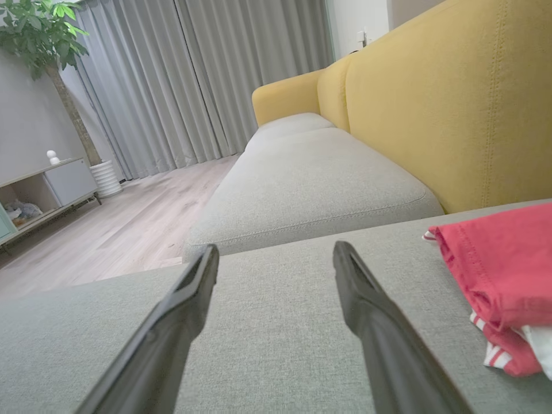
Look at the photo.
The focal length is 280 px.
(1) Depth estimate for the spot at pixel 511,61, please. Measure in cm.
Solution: Around 41cm.
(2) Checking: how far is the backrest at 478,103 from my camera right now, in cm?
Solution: Around 46cm.
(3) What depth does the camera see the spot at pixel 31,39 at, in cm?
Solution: Around 247cm.
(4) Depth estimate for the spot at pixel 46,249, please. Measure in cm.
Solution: Around 193cm.
